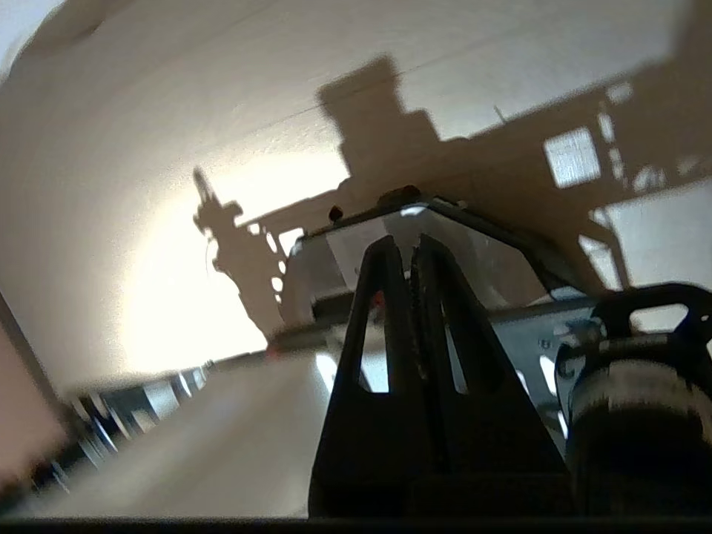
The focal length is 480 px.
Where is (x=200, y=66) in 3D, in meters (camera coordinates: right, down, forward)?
(-0.332, -0.427, 1.029)

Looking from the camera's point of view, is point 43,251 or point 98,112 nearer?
point 98,112

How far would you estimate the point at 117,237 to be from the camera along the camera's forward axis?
1.38m

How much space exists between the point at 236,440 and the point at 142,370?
1402 mm

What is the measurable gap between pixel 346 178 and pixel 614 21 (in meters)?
0.54

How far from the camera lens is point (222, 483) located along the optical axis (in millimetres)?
376

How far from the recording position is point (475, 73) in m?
0.80

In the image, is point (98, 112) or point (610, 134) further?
point (98, 112)

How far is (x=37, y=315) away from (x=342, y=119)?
147.1 cm

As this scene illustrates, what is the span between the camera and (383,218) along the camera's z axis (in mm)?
725

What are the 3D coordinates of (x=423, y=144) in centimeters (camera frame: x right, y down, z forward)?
(12.6, -23.0, 89.4)

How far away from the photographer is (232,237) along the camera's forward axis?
1.20 meters

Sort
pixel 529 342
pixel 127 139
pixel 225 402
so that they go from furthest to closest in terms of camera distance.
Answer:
pixel 127 139 → pixel 225 402 → pixel 529 342

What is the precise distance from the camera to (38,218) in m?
1.50

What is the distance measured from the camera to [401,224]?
2.361ft

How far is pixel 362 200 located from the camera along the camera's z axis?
1005 mm

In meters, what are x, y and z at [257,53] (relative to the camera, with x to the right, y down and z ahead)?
(-0.198, -0.426, 0.962)

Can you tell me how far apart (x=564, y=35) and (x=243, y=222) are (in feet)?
2.55

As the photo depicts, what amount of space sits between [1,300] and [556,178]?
193.1 centimetres

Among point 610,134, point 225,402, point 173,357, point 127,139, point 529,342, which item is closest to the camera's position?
point 529,342

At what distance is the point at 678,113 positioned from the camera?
708mm

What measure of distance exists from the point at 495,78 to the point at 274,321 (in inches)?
31.31
